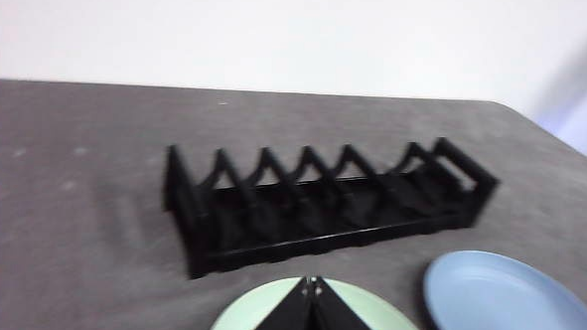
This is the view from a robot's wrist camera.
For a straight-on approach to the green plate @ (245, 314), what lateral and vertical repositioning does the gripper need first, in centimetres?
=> left: 5.7, then down: 15.6
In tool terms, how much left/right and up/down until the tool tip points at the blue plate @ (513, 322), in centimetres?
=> right: 21.8, then down: 22.2
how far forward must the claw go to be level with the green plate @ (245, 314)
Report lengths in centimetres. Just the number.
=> 21.5
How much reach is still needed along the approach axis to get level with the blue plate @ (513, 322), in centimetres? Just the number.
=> 29.8
